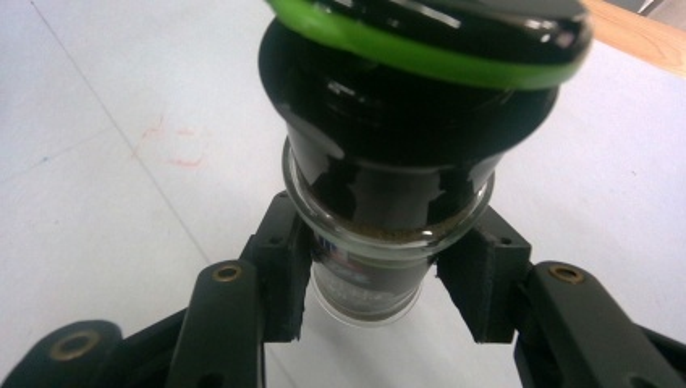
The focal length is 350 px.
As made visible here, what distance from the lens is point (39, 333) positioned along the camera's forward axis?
15.1 centimetres

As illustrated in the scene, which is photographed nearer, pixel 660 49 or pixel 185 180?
pixel 185 180

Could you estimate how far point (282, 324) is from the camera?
0.242ft

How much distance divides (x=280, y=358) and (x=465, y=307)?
0.091 m

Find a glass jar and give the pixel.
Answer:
[381,249]

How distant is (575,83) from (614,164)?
0.214 ft

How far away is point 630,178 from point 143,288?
0.253 metres

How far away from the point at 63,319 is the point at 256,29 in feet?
0.735

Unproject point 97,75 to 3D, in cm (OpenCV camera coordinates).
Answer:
(-17.3, -8.4, 24.6)

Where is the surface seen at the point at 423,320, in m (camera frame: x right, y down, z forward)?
(0.034, 0.054, 0.150)

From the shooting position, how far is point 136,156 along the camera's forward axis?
204 mm

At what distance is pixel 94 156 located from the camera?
0.205m

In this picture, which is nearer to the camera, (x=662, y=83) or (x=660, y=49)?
(x=662, y=83)

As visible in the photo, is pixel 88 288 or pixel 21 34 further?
pixel 21 34

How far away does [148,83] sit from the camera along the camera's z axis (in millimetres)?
240

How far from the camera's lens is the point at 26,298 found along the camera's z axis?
0.160 metres

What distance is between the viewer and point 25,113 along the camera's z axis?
0.226 meters

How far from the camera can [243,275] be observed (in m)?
0.065
